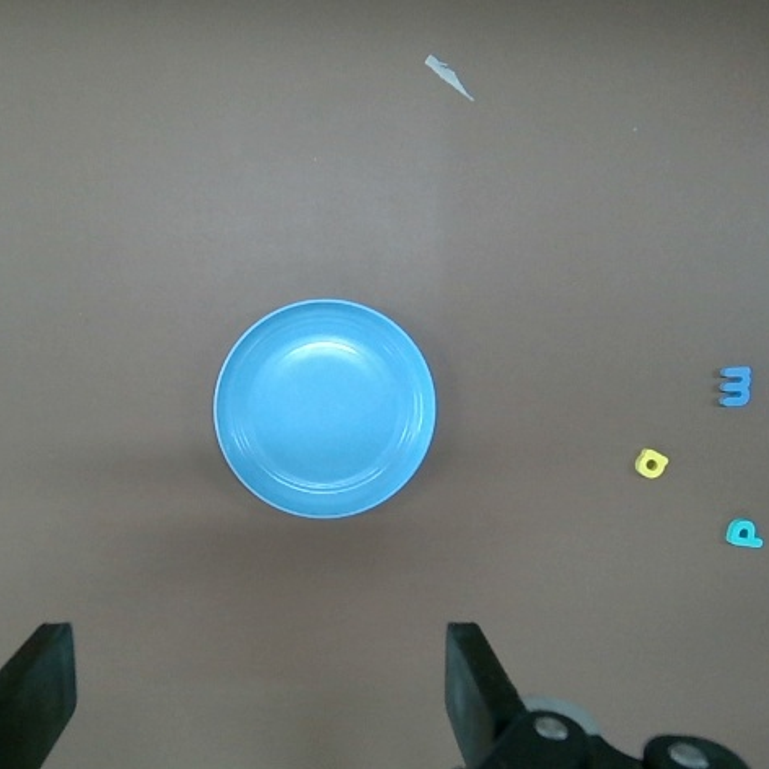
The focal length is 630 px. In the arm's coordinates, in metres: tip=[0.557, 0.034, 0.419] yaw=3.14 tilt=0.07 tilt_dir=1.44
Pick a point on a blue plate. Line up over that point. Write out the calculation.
Blue plate: pixel (323, 399)
Going straight down, the gripper lands at: (294, 396)
Error right in the picture ≈ 0.026 m
Error up in the picture ≈ -0.004 m
Picture right, in the arm's axes = (cos(yaw), sin(yaw)) = (cos(3.14), sin(3.14)) = (-1.000, 0.002)
Picture up, in the arm's axes = (-sin(yaw), cos(yaw)) = (-0.002, -1.000)
Move = error right * picture right + error up * picture up = 0.026 * (-1.000, 0.002) + (-0.004) * (-0.002, -1.000) = (-0.026, 0.004) m
Target = tip + move = (0.557, 0.034) + (-0.026, 0.004) = (0.531, 0.038) m
Length of the move = sqrt((-0.026)^2 + 0.004^2) = 0.026 m
Lined up already (within 0.02 m)? 0.026 >= 0.02, so no
